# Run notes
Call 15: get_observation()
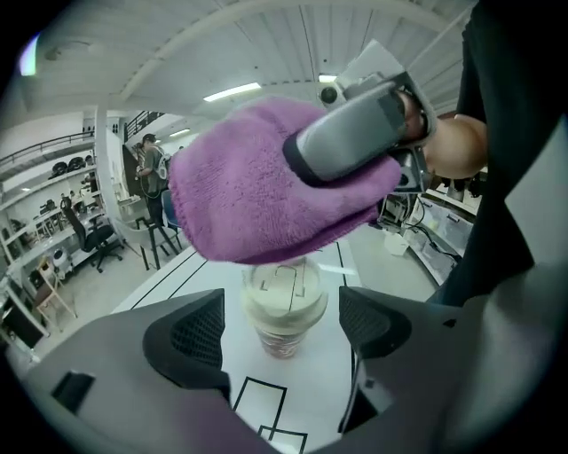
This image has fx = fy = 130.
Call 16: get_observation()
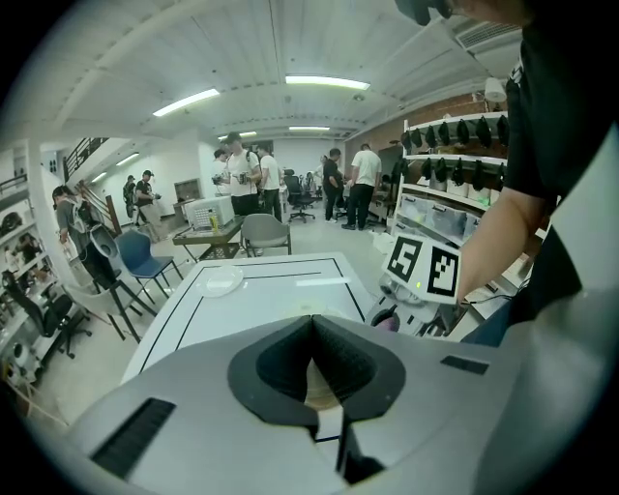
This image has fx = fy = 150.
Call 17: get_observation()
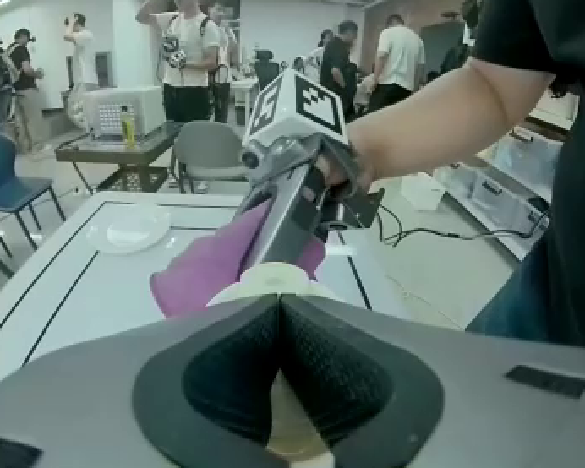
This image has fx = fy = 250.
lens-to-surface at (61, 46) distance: 3.05 m.
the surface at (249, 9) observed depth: 4.53 m.
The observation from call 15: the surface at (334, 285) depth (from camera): 0.42 m.
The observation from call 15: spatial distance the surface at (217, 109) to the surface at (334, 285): 6.03 m.
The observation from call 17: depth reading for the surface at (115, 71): 3.60 m.
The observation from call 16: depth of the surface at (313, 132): 5.30 m.
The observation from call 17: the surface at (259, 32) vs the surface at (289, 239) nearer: The surface at (289, 239).
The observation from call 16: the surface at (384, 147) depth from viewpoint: 3.43 m.
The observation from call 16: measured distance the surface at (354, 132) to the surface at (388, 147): 2.42 m.
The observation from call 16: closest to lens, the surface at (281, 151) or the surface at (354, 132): The surface at (354, 132).
